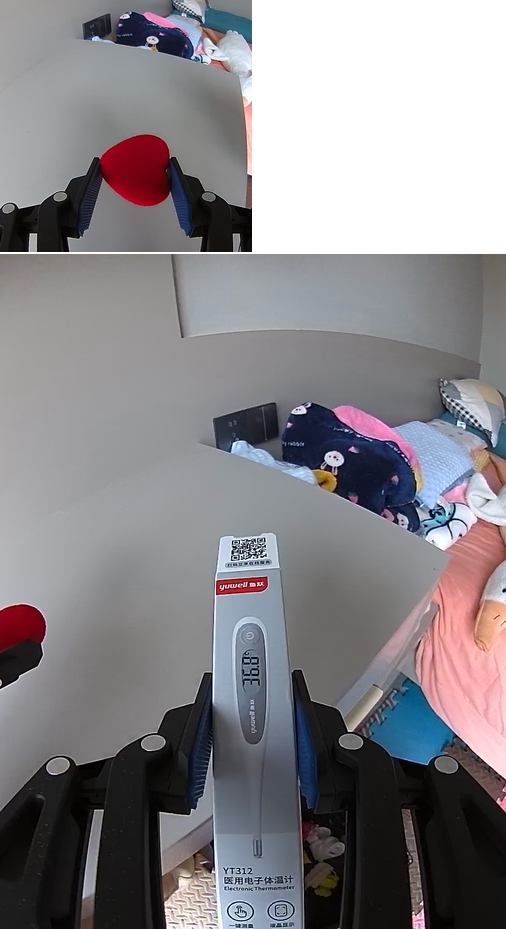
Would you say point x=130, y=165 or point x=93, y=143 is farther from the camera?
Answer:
The farther one is point x=93, y=143.
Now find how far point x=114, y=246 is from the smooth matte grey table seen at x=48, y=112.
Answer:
Roughly 22.6cm.
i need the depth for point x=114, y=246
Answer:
15.2cm, roughly.
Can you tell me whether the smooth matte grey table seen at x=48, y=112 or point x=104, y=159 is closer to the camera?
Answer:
Point x=104, y=159, by the look of it.
